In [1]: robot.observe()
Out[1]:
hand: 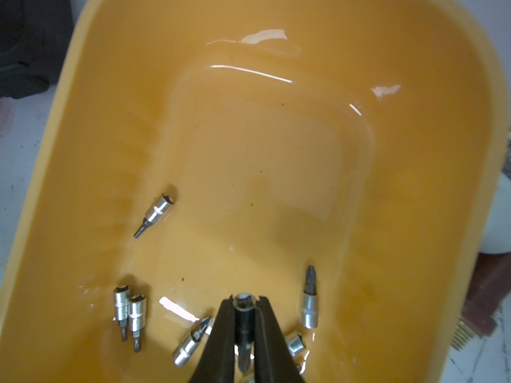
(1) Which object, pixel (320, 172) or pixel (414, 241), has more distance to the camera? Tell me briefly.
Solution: Pixel (320, 172) is more distant.
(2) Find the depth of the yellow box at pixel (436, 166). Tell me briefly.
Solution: The depth is 9 centimeters.
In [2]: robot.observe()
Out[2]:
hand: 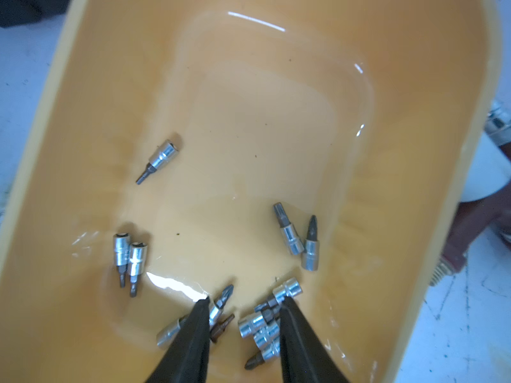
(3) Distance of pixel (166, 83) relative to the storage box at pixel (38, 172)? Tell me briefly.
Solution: It comes to 9 centimeters.
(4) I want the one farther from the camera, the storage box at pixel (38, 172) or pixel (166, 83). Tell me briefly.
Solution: Looks like pixel (166, 83).
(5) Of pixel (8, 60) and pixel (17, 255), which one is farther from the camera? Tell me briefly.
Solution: I'd go with pixel (8, 60).
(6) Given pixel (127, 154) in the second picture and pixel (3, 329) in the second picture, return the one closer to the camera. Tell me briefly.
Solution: Pixel (3, 329) in the second picture is closer.
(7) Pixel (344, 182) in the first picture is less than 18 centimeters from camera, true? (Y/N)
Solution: Y
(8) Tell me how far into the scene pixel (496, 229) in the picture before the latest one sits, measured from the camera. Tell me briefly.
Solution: Depth: 11 centimeters.
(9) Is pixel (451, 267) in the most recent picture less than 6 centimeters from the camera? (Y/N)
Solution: N
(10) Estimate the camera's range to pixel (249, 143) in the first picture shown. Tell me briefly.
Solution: It's 14 centimeters away.
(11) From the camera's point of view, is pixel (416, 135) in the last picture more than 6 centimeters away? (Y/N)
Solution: Y
